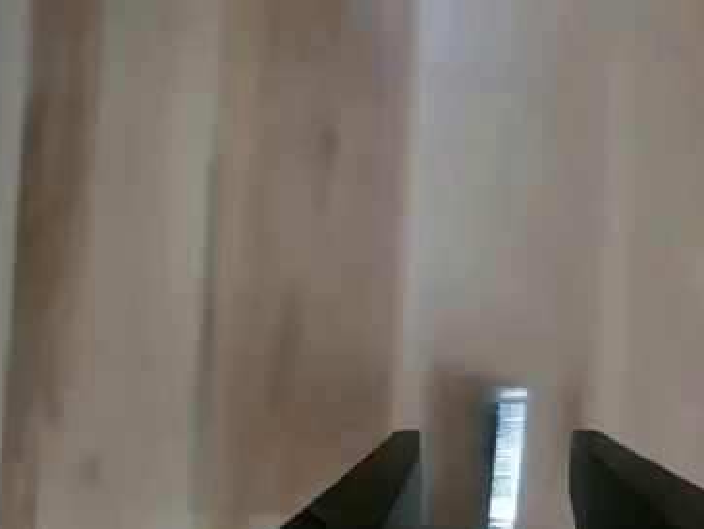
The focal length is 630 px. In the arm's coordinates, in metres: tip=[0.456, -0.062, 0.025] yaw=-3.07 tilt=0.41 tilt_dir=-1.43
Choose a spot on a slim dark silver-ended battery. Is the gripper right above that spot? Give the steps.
Slim dark silver-ended battery: at (496, 481)
Spot straight below the gripper: (496, 441)
Offset right in the image ≈ 0.000 m
Offset up in the image ≈ -0.009 m
Image right, in the arm's axes = (cos(yaw), sin(yaw)) = (cos(-3.07), sin(-3.07)) = (-0.997, -0.072)
Image up, in the arm's axes = (-sin(yaw), cos(yaw)) = (0.072, -0.997)
Move = offset right × image right + offset up × image up = 0.000 × (-0.997, -0.072) + (-0.009) × (0.072, -0.997) = (-0.001, 0.009) m
Target = tip + move = (0.456, -0.062) + (-0.001, 0.009) = (0.455, -0.053) m
Length of the move = √((-0.001)² + 0.009²) = 0.009 m
Lined up (within 0.02 m)? 0.009 < 0.02, so yes
